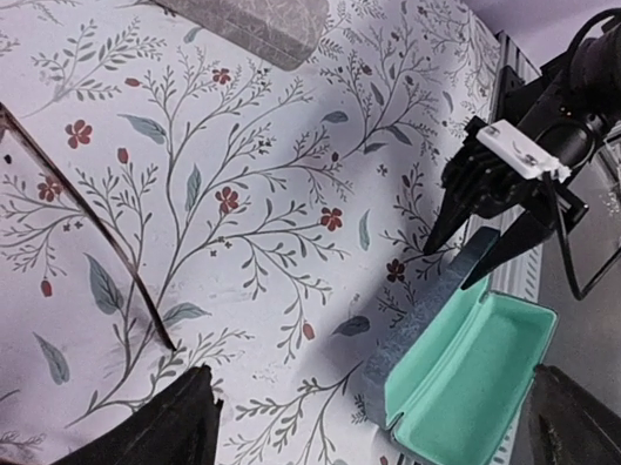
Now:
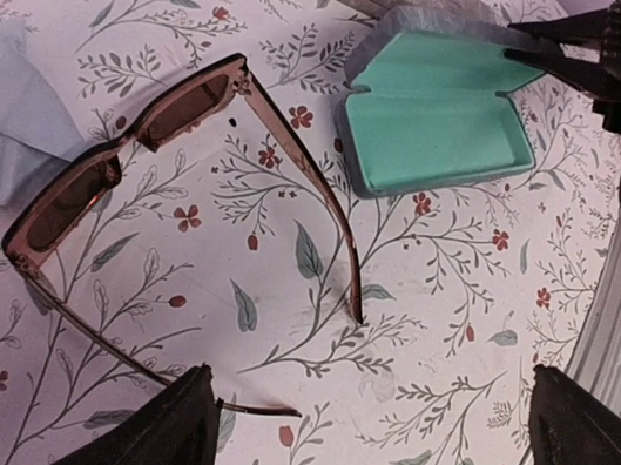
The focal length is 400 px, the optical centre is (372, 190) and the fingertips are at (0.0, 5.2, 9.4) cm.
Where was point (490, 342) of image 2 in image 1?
[335, 335]
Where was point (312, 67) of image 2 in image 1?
[90, 71]
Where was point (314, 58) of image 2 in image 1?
[91, 60]
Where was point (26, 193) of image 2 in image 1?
out of view
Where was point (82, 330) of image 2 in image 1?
out of view
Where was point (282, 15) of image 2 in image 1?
[57, 19]
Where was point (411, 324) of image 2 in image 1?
[235, 337]
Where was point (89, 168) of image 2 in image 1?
out of view
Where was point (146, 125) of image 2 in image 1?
out of view
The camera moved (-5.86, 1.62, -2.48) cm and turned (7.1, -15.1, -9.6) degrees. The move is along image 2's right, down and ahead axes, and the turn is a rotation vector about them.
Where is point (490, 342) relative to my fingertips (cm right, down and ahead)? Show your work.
Match in image 1: (335, 335)
Lens distortion: too large to triangulate
Depth by eye ≈ 24.9 cm
Right of the camera ≈ 7.9 cm
Down from the camera ≈ 10.2 cm
Offset = (right, down, depth) - fingertips = (7.9, 10.2, 24.9) - (0.0, 5.2, 9.4) = (7.9, 5.0, 15.5) cm
Between the fingers? no
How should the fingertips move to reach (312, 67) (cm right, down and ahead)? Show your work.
Match in image 1: (90, 71)
Lens distortion: too large to triangulate
Depth by eye ≈ 25.7 cm
Right of the camera ≈ -4.0 cm
Down from the camera ≈ -8.2 cm
Offset = (right, down, depth) - fingertips = (-4.0, -8.2, 25.7) - (0.0, 5.2, 9.4) = (-4.0, -13.4, 16.3) cm
Between the fingers? no
